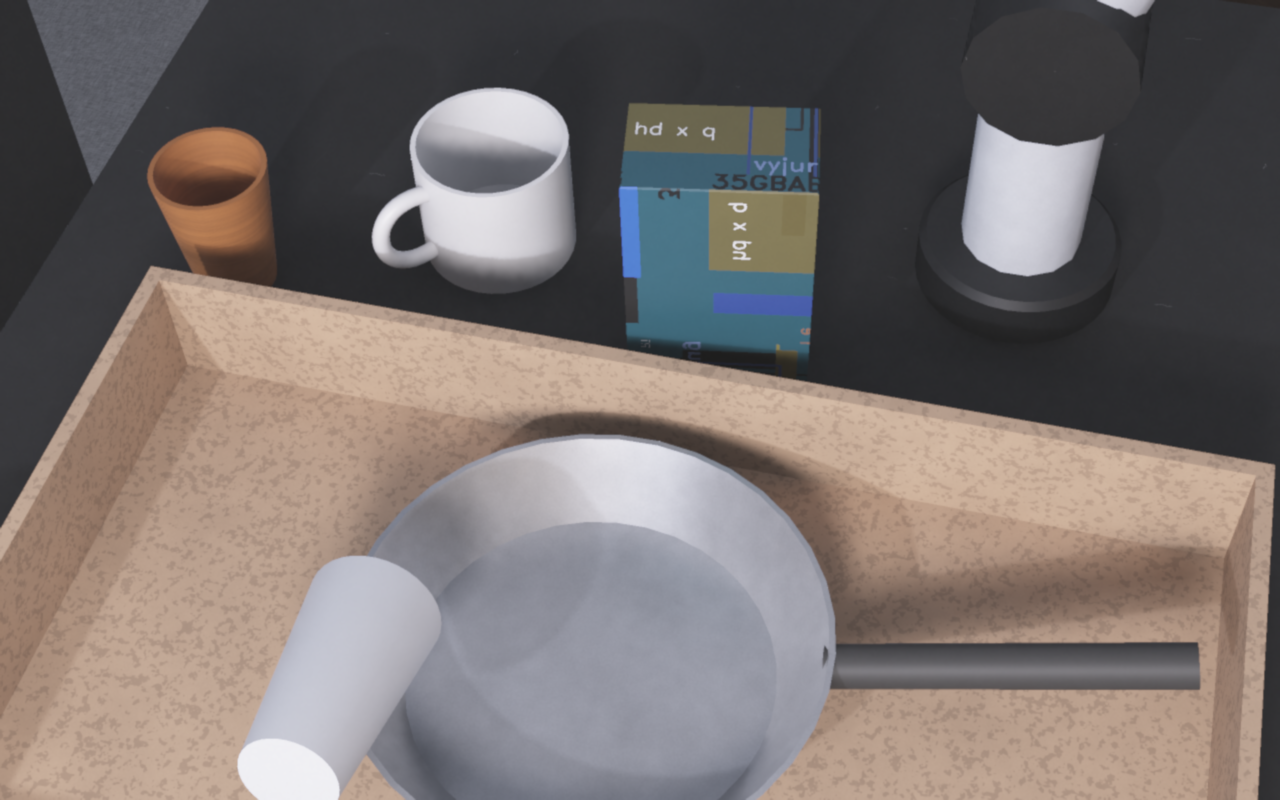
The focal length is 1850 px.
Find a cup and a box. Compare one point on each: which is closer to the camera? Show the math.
Cup: pixel (338, 678), depth ≈ 80.0 cm
Box: pixel (721, 234), depth ≈ 92.1 cm
Compare the depths: 80.0 < 92.1
Answer: cup
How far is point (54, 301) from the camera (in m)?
1.104
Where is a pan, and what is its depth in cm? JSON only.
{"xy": [651, 633], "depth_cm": 93.8}
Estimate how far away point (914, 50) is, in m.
1.225
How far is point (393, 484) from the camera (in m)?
1.007
